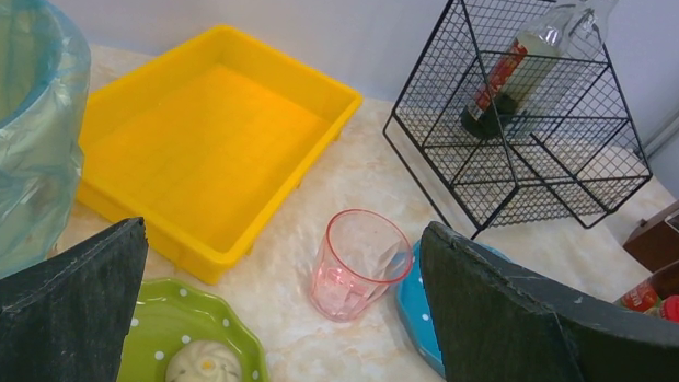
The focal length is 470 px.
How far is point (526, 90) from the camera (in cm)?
66.6
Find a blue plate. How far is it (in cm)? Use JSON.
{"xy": [411, 291], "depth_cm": 50.6}
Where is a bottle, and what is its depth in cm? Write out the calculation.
Location: (520, 70)
Opposite edges: (513, 40), (550, 68)
Size in the image = √((550 − 513)² + (68 − 40)²) = 46 px
Actual size ≈ 6.5 cm
Depth = focal length × actual size / size in the image = 470 × 6.5 / 46 = 66.4 cm
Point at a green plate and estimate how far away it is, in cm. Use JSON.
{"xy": [182, 314], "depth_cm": 42.2}
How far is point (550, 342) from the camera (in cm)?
7.6
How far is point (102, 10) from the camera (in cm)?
69.1
